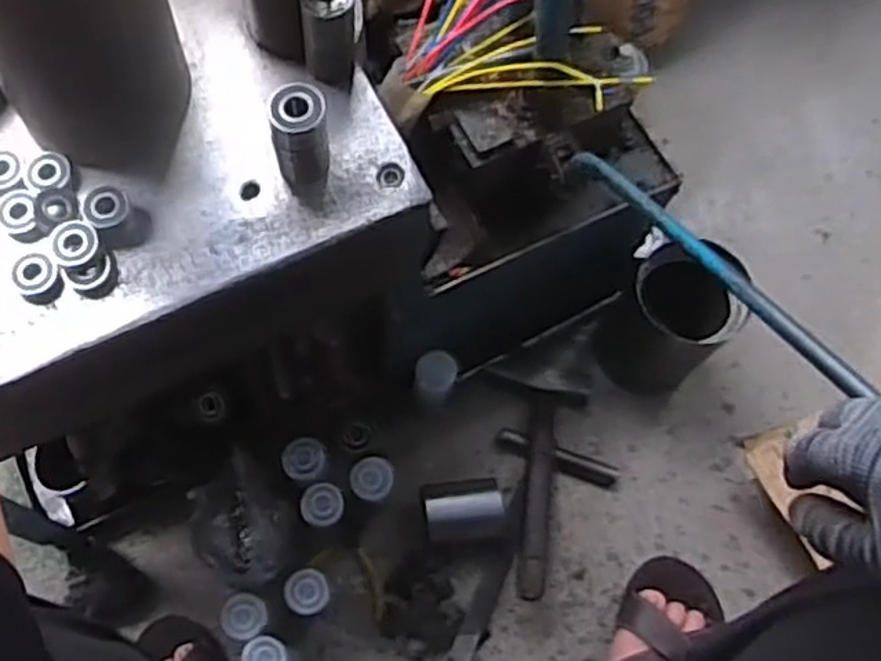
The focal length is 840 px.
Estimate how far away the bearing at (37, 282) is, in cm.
59.2
